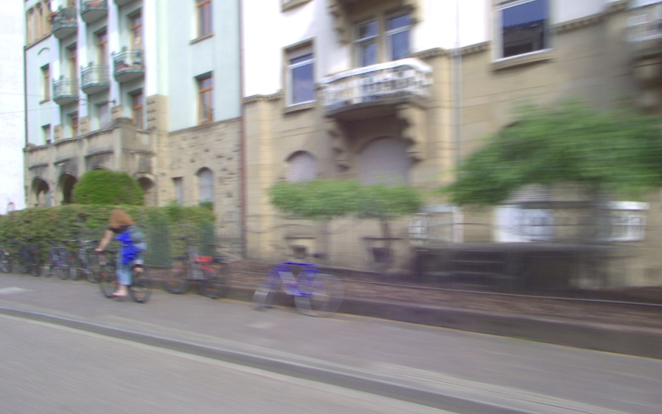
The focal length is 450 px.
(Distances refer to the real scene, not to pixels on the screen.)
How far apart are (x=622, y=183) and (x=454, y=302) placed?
2.58 m

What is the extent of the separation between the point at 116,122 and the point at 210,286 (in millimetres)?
16192

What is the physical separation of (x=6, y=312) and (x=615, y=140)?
33.1 feet

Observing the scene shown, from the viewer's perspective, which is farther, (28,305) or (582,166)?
(28,305)

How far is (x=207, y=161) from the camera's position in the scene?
1850 centimetres

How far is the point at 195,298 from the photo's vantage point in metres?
8.61

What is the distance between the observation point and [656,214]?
8.90m

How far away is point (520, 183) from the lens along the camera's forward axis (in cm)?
597

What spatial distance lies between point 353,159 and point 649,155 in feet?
29.5

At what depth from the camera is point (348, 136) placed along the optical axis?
1369 cm

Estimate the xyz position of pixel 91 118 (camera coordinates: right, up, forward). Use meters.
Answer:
(-12.19, 4.31, 23.59)

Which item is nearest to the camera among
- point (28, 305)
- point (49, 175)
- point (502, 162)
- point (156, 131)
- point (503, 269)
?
point (502, 162)

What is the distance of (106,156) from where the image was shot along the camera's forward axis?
19238 millimetres

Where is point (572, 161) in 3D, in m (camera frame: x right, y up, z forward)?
(3.06, 0.55, 5.54)

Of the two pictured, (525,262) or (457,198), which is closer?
(457,198)

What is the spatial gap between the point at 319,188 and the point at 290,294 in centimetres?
282

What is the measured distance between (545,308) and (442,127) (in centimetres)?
710

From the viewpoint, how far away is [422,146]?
12198 mm

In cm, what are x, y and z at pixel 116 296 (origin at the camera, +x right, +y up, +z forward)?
(-419, -169, 890)

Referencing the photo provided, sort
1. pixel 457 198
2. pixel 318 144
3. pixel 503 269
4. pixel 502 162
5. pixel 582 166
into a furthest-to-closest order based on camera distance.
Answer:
pixel 318 144
pixel 503 269
pixel 457 198
pixel 502 162
pixel 582 166

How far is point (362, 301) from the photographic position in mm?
6522

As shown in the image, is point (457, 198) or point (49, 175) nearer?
point (457, 198)

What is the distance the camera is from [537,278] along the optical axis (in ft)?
26.5
